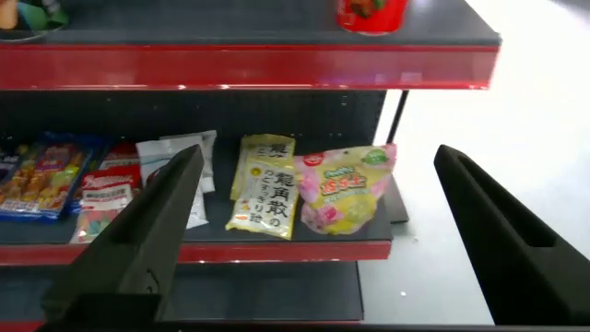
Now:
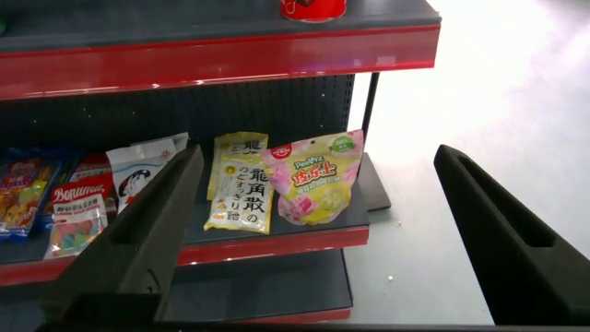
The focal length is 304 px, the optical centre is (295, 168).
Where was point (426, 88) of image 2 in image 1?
[453, 103]
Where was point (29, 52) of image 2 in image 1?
[91, 45]
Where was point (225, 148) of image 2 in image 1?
[251, 150]
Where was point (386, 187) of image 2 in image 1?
[406, 201]
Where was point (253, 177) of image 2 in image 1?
[278, 181]
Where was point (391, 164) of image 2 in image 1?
[411, 178]
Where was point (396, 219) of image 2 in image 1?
[413, 234]
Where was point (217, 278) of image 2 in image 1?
[229, 277]
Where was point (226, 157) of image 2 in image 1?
[252, 158]
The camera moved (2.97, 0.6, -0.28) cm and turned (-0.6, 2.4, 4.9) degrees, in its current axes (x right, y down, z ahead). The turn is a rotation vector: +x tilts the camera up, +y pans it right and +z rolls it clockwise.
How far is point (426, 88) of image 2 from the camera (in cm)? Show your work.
Same point in image 1: (453, 103)
Lens distortion: small
Without the rotation = (453, 103) rotated by (0.6, -2.4, -4.9) degrees = (431, 89)
Parallax in x = 431 − 426 = 5 px, too small to triangulate
Depth by eye ≈ 164.2 cm
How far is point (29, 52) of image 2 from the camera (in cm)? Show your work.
Same point in image 1: (91, 45)
Lens distortion: small
Without the rotation = (91, 45) rotated by (0.6, -2.4, -4.9) degrees = (61, 57)
Parallax in x = 61 − 29 = 32 px
Pixels from centre = 61 − 295 = -234 px
Depth = (focal length × move right − pixels from centre × move ahead) ÷ parallax = (304 × 2.97 − (-234) × (-0.28)) ÷ 32 = (902.88 − 65.52) ÷ 32 = 837.36 ÷ 32 = 26.2 cm
